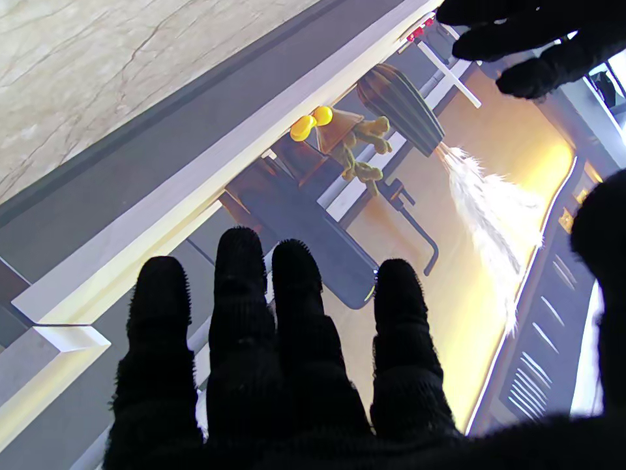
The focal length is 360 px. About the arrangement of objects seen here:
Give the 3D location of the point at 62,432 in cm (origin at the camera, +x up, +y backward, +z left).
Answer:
(-19.0, -33.9, 24.2)

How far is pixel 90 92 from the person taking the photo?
0.320 metres

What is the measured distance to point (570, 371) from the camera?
2.204ft

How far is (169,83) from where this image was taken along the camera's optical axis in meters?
0.444

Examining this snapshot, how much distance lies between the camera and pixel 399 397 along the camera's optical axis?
0.104 meters

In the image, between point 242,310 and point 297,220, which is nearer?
point 242,310

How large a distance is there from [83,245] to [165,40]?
23.4 cm

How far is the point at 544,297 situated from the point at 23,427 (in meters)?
0.821

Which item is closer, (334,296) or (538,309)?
(334,296)

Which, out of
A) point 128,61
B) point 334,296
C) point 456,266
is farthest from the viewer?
point 456,266

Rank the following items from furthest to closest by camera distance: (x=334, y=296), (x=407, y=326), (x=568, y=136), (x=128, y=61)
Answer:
(x=568, y=136) → (x=334, y=296) → (x=128, y=61) → (x=407, y=326)

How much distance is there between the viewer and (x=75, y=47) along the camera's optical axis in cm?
25.1

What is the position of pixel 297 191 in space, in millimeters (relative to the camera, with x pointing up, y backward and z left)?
(63, -519, 23)

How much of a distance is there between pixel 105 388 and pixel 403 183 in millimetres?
510

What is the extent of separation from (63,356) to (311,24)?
0.616 metres

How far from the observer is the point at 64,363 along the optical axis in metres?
0.355

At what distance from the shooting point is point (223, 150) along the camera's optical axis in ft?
1.606

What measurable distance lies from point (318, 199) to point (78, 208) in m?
0.304

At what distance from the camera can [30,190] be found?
0.385 m

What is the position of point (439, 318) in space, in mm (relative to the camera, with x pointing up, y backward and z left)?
(-133, -571, -204)

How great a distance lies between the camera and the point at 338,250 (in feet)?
1.712

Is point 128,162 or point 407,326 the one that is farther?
point 128,162

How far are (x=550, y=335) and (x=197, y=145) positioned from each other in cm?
71.3
